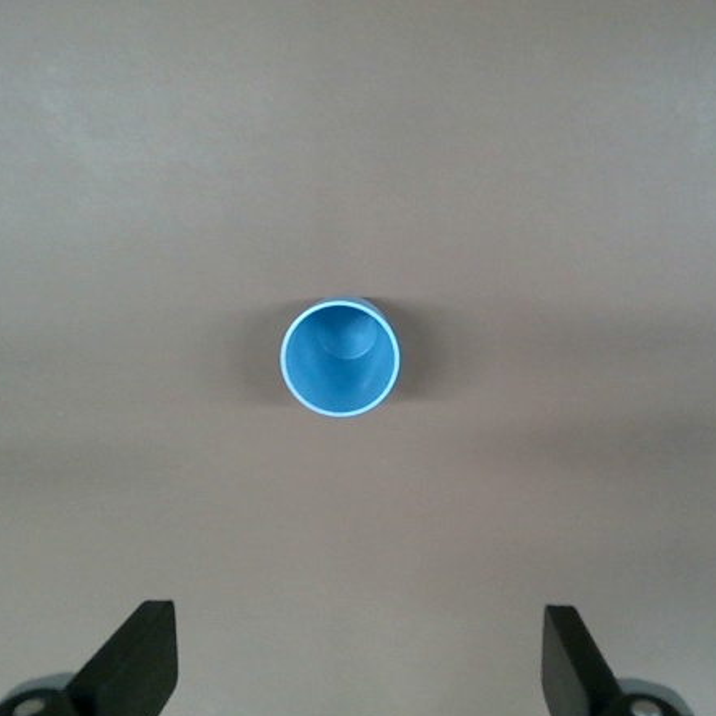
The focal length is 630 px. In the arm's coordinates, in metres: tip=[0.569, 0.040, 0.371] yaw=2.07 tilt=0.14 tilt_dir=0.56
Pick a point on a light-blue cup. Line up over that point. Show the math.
Light-blue cup: pixel (340, 351)
Going straight down, the gripper lands at: (383, 371)
Offset right in the image ~ -0.037 m
Offset up in the image ~ 0.001 m
Image right, in the arm's axes = (cos(yaw), sin(yaw)) = (cos(2.07), sin(2.07)) = (-0.479, 0.878)
Image up, in the arm's axes = (-sin(yaw), cos(yaw)) = (-0.878, -0.479)
Move = offset right * image right + offset up * image up = -0.037 * (-0.479, 0.878) + 0.001 * (-0.878, -0.479) = (0.017, -0.033) m
Goal = tip + move = (0.569, 0.040) + (0.017, -0.033) = (0.586, 0.007) m
Length of the move = sqrt(0.017**2 + (-0.033)**2) = 0.037 m
Lined up before the move (within 0.02 m)? 0.037 >= 0.02, so no
